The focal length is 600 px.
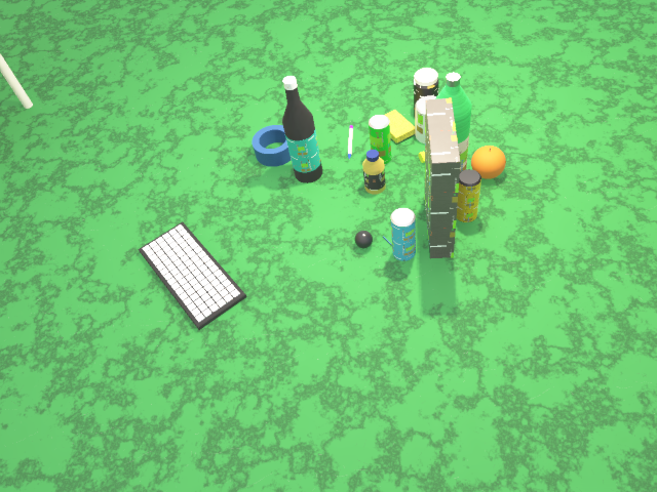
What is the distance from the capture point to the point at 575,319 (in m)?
1.25

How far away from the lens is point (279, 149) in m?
1.60

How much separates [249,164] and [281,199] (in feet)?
0.55

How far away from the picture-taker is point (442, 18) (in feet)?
6.42

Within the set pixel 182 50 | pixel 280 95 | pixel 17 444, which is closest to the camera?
pixel 17 444

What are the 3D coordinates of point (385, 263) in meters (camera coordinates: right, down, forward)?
(0.132, 0.042, 1.389)

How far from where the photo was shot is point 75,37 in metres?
2.16

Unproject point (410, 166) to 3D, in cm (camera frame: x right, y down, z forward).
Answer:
(21.4, -20.8, 156.9)

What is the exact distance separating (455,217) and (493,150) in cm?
29.7

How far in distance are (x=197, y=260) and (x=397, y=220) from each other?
49.7 centimetres

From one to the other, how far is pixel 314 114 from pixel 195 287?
652 millimetres

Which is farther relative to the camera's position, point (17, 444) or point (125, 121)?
point (125, 121)

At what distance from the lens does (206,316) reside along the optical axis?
1340 mm

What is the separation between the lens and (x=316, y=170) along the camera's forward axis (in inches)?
61.22

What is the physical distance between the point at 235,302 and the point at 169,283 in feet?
0.57

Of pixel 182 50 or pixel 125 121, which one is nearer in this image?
pixel 125 121

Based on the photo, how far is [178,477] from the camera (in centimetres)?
114.5

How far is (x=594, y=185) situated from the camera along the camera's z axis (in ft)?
4.78

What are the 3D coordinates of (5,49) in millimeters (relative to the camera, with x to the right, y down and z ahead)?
(-1168, -711, 2168)

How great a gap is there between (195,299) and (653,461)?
96.8 centimetres

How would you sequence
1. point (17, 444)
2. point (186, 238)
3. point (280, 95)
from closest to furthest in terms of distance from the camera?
point (17, 444) → point (186, 238) → point (280, 95)

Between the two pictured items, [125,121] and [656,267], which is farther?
[125,121]

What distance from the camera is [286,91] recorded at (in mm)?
1376
